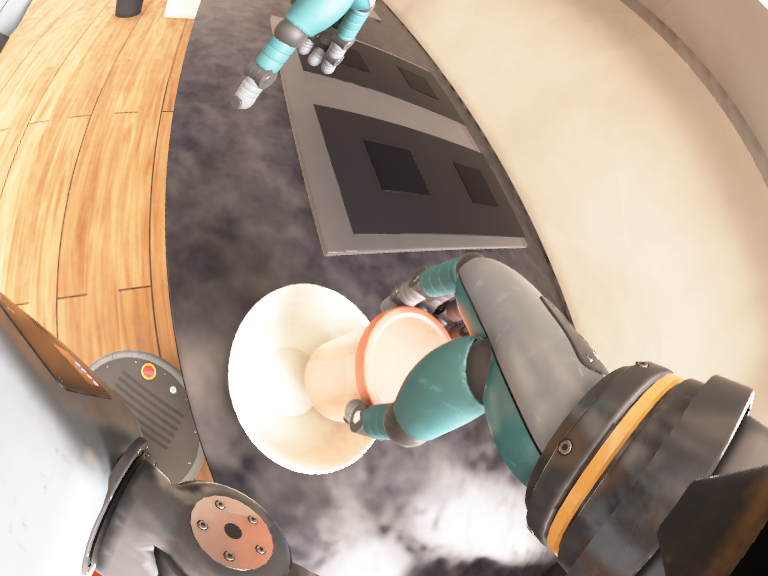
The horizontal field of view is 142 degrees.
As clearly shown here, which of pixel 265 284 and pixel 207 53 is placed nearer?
pixel 265 284

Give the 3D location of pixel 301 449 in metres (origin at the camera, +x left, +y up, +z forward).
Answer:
(0.068, -0.133, 0.224)

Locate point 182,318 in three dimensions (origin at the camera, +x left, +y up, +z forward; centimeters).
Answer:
(17.8, -2.7, 23.2)

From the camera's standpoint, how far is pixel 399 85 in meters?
0.602

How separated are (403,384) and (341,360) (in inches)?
3.49

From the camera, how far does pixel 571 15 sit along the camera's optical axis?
47.8 cm

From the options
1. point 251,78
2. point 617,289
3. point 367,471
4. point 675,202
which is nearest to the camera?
point 251,78

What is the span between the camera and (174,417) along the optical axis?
0.674 m

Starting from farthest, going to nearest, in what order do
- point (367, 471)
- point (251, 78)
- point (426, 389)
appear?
point (367, 471) > point (251, 78) > point (426, 389)

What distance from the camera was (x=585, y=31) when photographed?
0.470 metres

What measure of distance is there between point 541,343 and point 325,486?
0.258 meters

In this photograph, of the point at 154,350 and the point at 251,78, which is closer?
the point at 251,78

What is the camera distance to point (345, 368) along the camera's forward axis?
0.613ft

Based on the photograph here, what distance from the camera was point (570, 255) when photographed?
0.651 metres

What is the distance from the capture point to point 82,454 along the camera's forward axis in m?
0.074

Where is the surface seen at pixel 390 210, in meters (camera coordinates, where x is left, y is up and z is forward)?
(-0.009, 0.105, 0.411)

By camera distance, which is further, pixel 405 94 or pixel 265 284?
pixel 405 94

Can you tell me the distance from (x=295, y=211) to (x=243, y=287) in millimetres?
115

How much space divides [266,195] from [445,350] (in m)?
0.303

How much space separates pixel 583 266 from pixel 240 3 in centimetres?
103.6

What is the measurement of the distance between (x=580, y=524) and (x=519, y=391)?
3.9cm

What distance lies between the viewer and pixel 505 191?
71.9 cm

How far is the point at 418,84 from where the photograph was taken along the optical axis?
66.2 cm
